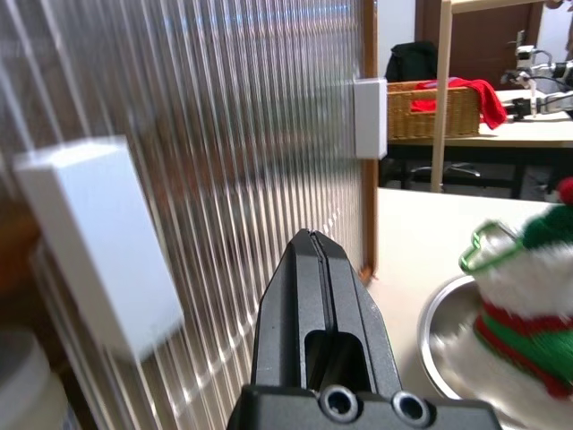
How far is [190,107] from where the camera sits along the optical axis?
0.396ft

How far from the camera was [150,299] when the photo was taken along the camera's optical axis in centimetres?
8.4

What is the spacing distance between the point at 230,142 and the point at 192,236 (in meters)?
0.041

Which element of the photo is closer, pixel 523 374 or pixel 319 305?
pixel 319 305

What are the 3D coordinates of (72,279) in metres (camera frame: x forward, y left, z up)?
(0.083, 0.051, -0.015)

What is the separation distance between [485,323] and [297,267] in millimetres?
212

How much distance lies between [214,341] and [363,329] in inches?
3.67

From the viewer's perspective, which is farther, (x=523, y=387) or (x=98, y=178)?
(x=523, y=387)

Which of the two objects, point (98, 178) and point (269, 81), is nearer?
point (98, 178)

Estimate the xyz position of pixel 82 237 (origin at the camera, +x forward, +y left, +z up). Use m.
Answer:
(0.074, 0.043, -0.004)

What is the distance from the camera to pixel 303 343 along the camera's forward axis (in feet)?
0.214

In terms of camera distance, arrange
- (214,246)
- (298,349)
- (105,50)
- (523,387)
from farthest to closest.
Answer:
(523,387)
(214,246)
(105,50)
(298,349)

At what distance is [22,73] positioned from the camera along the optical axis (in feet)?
0.261

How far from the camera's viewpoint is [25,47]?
79mm

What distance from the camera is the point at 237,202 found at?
15.1cm

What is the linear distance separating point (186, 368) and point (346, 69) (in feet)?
0.703

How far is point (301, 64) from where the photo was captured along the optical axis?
187mm

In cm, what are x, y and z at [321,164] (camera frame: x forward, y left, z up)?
(22.8, -2.3, 3.4)

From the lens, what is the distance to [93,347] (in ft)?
0.326

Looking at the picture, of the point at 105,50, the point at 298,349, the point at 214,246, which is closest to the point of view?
the point at 298,349

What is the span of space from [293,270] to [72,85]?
7.3cm

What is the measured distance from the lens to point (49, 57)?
0.084 meters
